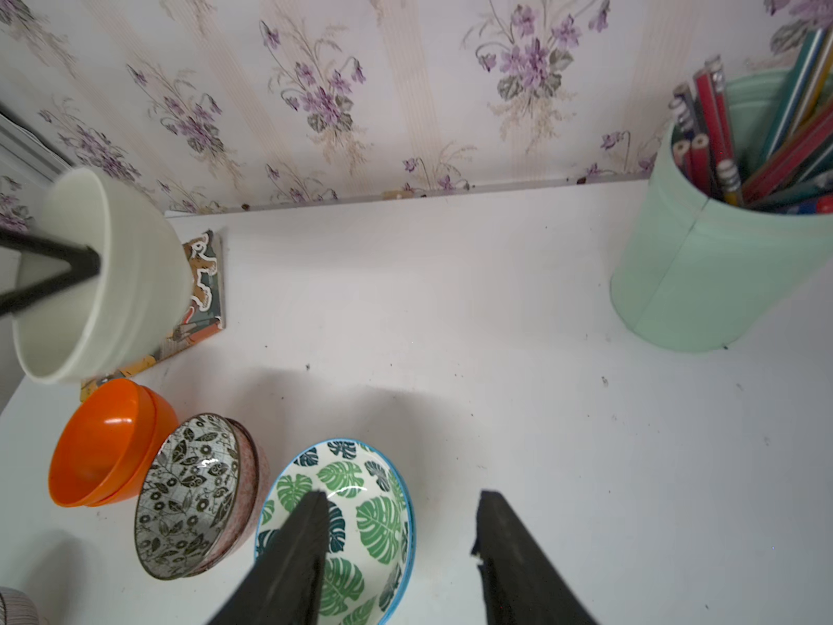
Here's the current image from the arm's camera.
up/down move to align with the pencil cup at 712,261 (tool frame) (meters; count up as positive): 0.021
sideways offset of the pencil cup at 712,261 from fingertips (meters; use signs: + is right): 0.183
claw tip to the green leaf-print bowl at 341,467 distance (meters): 0.217
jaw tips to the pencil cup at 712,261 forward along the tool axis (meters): 0.133
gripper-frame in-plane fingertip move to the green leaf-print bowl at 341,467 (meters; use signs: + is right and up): (-0.046, -0.154)
